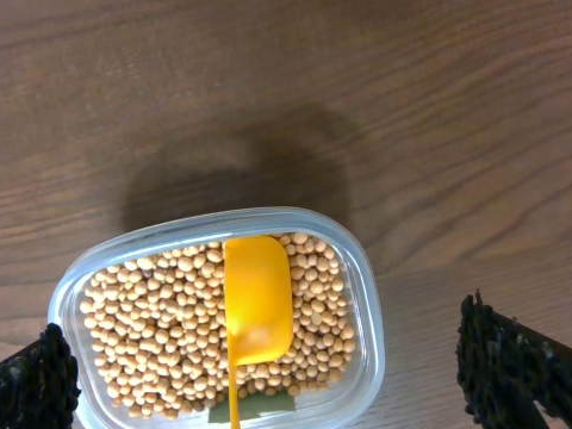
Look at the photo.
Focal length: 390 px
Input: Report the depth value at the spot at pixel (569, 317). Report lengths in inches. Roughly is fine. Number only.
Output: 11
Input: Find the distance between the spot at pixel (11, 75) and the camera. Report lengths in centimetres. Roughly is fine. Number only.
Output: 22
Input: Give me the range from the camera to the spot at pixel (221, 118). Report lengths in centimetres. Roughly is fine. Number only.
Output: 24
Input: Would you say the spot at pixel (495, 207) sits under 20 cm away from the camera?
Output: No.
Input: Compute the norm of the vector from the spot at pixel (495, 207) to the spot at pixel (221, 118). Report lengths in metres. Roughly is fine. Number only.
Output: 0.19
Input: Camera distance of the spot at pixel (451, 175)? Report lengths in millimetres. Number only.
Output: 257
